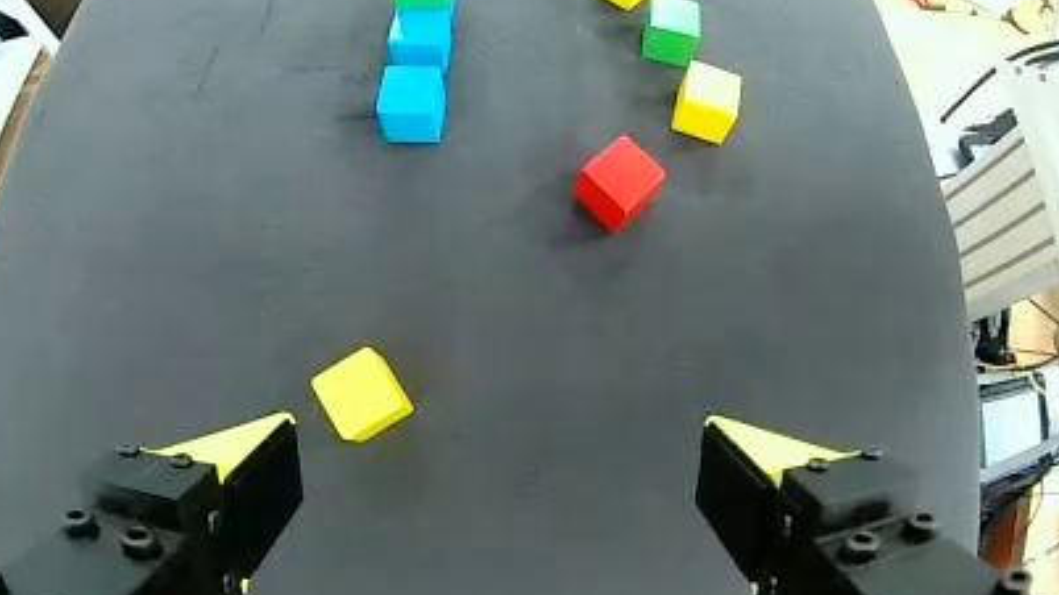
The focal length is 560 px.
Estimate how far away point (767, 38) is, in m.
0.33
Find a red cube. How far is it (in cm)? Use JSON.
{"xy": [620, 182], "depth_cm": 25.8}
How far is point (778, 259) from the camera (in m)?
0.27
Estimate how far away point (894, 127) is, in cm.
30.4
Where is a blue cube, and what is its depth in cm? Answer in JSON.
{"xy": [409, 93], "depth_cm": 28.0}
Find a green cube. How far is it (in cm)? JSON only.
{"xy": [673, 19], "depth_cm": 29.8}
